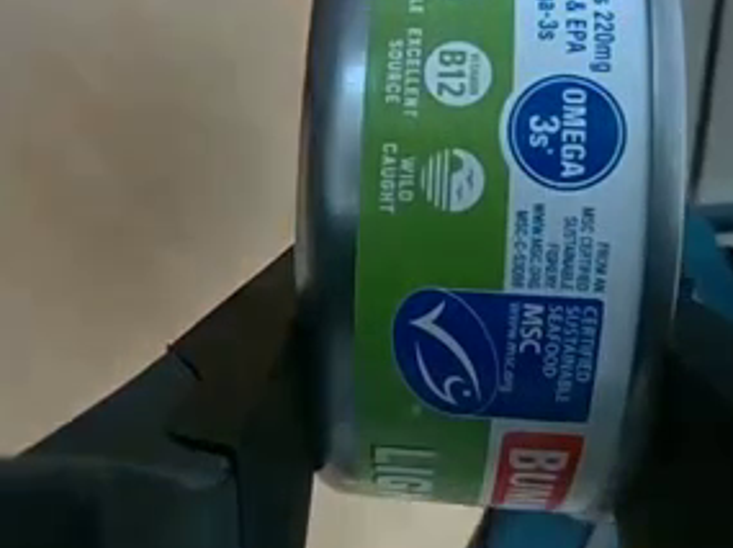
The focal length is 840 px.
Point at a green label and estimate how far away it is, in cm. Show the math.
Location: (489, 171)
Edges: (363, 170), (643, 185)
Size in pixels = √((643 − 363)² + (185 − 170)²) = 280 px
Actual size ≈ 2.6 cm
Depth = focal length × actual size / size in pixels = 840 × 2.6 / 280 = 7.8 cm
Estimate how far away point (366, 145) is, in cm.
7.9
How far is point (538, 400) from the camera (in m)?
0.080
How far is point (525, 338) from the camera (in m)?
0.078
